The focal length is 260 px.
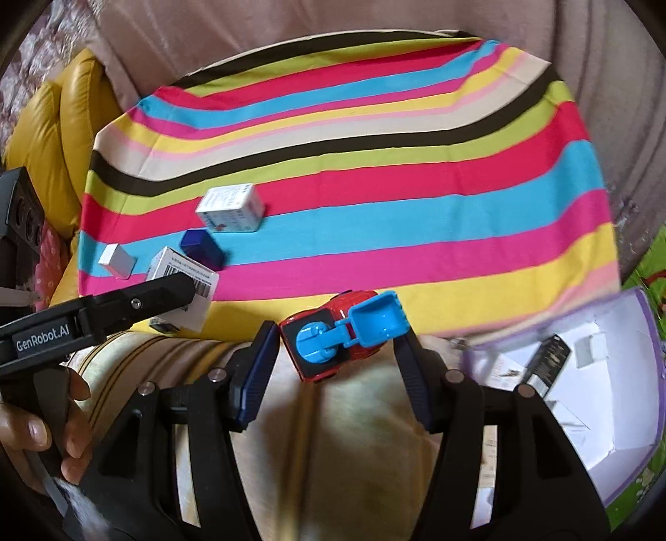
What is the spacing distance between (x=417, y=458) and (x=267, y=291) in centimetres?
18.8

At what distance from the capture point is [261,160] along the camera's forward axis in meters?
0.365

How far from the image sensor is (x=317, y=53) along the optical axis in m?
0.443

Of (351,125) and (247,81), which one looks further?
(247,81)

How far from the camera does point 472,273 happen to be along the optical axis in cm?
21.1

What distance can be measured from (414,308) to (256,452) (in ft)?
0.524

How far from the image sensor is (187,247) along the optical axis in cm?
22.3

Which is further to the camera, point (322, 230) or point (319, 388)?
point (322, 230)

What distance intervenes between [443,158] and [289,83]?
0.418 metres

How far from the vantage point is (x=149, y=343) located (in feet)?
0.611

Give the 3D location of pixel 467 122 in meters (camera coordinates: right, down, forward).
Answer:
(0.209, -0.221, 0.331)

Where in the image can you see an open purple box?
(624, 375)

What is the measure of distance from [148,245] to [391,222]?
0.340 meters

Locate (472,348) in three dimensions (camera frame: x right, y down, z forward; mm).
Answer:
(105, 70, 172)

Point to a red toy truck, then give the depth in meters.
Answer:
(333, 337), 0.097 meters

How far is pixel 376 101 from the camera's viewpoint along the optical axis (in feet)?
1.408

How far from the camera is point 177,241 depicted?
0.976 feet

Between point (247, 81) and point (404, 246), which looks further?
point (247, 81)

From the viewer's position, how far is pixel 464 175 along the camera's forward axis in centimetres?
28.0
